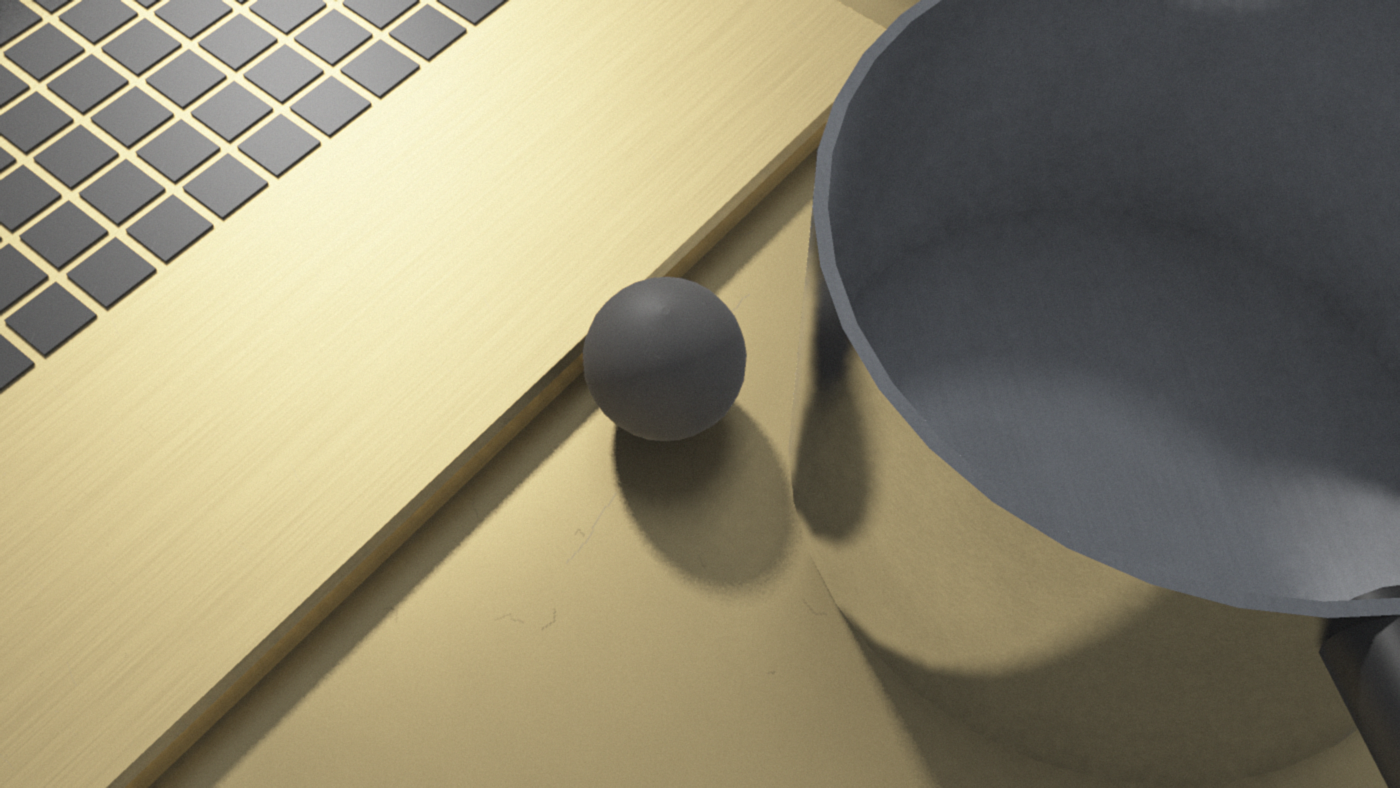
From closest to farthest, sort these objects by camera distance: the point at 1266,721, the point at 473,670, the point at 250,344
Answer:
the point at 1266,721
the point at 473,670
the point at 250,344

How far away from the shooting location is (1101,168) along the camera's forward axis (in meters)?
0.41

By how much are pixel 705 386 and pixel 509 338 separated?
0.189 feet

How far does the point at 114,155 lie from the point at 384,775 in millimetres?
188

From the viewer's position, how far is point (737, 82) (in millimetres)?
431

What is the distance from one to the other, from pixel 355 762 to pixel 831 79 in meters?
0.23

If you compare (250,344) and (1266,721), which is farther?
(250,344)

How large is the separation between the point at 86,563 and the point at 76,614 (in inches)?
0.50

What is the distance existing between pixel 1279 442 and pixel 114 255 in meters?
0.30

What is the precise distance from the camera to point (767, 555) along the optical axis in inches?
14.30

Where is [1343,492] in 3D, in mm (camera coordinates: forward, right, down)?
(373, 158, 24)

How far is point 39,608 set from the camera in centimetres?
33.8

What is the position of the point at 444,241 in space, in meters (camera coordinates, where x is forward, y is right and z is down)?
(0.397, -0.067, -0.040)

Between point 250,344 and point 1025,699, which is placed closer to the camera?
point 1025,699

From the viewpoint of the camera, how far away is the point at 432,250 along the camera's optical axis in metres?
0.40

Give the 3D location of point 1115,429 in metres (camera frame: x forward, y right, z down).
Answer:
(0.381, 0.104, 0.009)

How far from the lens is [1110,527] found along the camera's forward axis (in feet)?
1.20

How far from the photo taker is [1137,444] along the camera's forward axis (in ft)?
1.24

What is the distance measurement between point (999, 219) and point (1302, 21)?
94 mm

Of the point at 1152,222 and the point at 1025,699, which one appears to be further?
the point at 1152,222

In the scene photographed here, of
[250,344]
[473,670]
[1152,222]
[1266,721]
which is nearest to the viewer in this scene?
[1266,721]

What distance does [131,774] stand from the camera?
0.32 m

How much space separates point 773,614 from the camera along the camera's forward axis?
35.5 cm
